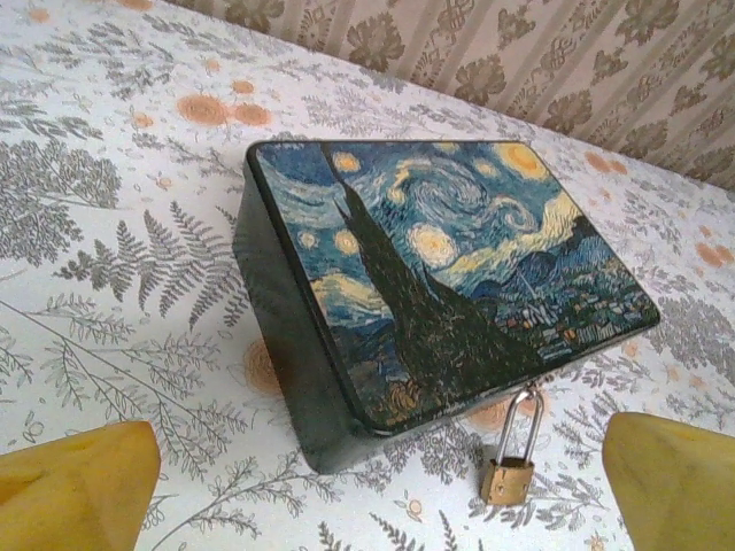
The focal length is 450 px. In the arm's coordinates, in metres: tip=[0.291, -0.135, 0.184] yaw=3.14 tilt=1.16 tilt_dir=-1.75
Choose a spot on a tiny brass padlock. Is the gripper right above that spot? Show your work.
Tiny brass padlock: at (507, 482)
Going straight down, the gripper lands at: (248, 549)
Error right in the picture: about 0.143 m
Error up in the picture: about 0.037 m
Picture right, in the arm's axes = (cos(yaw), sin(yaw)) = (cos(3.14), sin(3.14)) = (-1.000, 0.002)
Picture up, in the arm's axes = (-sin(yaw), cos(yaw)) = (-0.002, -1.000)
Move = error right * picture right + error up * picture up = 0.143 * (-1.000, 0.002) + 0.037 * (-0.002, -1.000) = (-0.143, -0.037) m
Target = tip + move = (0.291, -0.135) + (-0.143, -0.037) = (0.148, -0.172) m
Distance to move = sqrt((-0.143)^2 + (-0.037)^2) = 0.148 m
Lined up (within 0.02 m)? 0.148 >= 0.02, so no
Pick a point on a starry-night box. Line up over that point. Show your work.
Starry-night box: at (425, 276)
Going straight down, the gripper lands at: (248, 549)
Error right in the picture: about 0.062 m
Error up in the picture: about 0.121 m
Picture right, in the arm's axes = (cos(yaw), sin(yaw)) = (cos(3.14), sin(3.14)) = (-1.000, 0.002)
Picture up, in the arm's axes = (-sin(yaw), cos(yaw)) = (-0.002, -1.000)
Move = error right * picture right + error up * picture up = 0.062 * (-1.000, 0.002) + 0.121 * (-0.002, -1.000) = (-0.062, -0.121) m
Target = tip + move = (0.291, -0.135) + (-0.062, -0.121) = (0.229, -0.256) m
Distance to move = sqrt((-0.062)^2 + (-0.121)^2) = 0.136 m
Lined up before moving (within 0.02 m)? 0.136 >= 0.02, so no
